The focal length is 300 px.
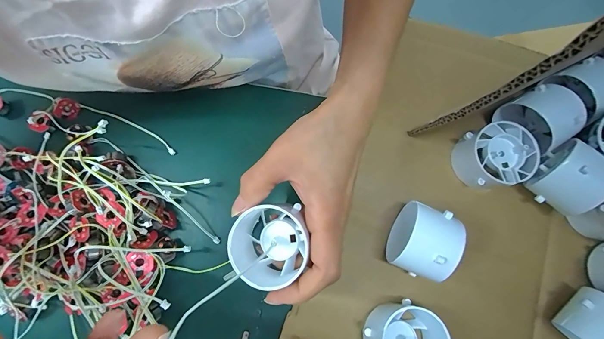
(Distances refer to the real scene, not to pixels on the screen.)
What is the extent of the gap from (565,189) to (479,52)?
14.2 centimetres

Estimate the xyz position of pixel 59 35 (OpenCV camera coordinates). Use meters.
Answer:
(-0.141, -0.078, 0.176)

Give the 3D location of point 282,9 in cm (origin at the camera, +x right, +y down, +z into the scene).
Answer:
(-1.2, -10.3, 19.6)

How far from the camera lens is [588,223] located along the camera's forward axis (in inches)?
9.25

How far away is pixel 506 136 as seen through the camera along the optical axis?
232 mm

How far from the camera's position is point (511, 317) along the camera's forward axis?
0.780 ft

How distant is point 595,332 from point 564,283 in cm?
5.0

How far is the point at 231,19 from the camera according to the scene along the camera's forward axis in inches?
7.04

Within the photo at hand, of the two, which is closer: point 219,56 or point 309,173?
point 309,173

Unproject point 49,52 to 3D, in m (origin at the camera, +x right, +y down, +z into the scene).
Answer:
(-0.153, -0.071, 0.184)

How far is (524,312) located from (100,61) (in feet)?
1.17

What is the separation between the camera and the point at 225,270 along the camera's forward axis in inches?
10.03

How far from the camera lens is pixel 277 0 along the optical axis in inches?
7.31

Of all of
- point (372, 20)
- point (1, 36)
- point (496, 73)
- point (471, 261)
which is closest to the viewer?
point (1, 36)

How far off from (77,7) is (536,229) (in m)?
0.35

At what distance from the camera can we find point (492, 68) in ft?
0.93

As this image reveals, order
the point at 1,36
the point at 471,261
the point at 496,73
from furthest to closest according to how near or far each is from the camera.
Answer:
the point at 496,73 > the point at 471,261 > the point at 1,36

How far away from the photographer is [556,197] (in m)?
0.23

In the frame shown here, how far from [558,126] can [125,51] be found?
29.0 centimetres

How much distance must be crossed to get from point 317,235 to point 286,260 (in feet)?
0.14

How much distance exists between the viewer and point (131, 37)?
16.8cm

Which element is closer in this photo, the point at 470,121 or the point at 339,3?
the point at 470,121

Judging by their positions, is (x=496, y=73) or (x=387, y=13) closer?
(x=387, y=13)
